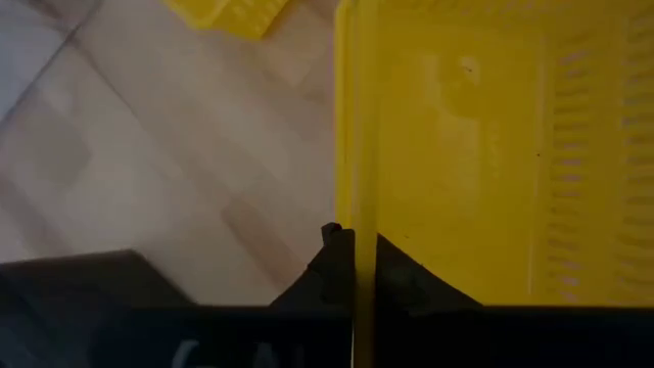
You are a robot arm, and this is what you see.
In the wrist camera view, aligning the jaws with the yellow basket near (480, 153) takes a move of 6.8 cm right and 1.3 cm up.
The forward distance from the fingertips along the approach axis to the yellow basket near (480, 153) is 7.1 cm.
